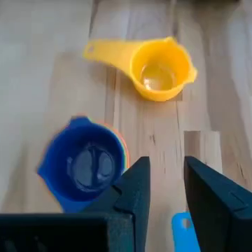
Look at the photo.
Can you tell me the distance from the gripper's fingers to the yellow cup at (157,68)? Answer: 214 mm from the fingertips.
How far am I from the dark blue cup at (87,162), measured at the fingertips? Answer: Estimated at 167 mm.
